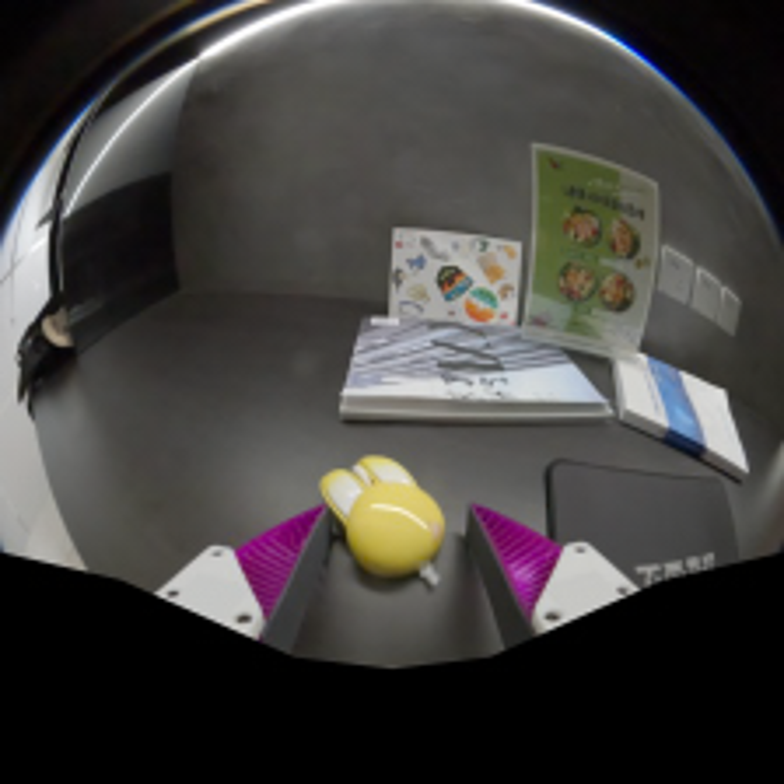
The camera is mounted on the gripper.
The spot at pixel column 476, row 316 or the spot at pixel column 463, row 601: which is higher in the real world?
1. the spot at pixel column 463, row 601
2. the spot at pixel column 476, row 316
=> 2. the spot at pixel column 476, row 316
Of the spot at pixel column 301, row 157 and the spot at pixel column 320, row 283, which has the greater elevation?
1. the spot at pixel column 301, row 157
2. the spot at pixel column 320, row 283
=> 1. the spot at pixel column 301, row 157
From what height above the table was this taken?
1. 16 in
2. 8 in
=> 2. 8 in
